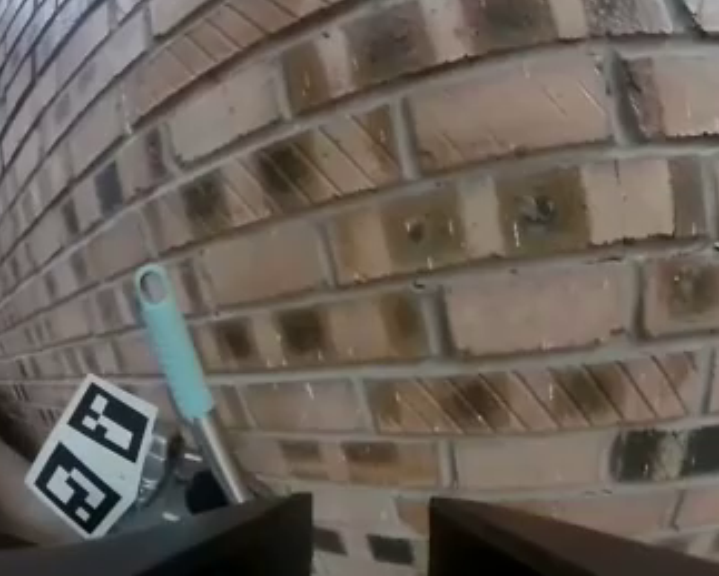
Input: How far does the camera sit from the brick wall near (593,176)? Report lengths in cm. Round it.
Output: 16 cm
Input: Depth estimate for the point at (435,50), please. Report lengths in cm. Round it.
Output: 18 cm
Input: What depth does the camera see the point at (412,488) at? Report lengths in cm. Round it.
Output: 25 cm
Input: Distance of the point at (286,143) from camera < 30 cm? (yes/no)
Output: yes
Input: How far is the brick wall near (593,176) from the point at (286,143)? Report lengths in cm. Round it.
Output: 19 cm
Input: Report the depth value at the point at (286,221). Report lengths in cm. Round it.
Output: 24 cm
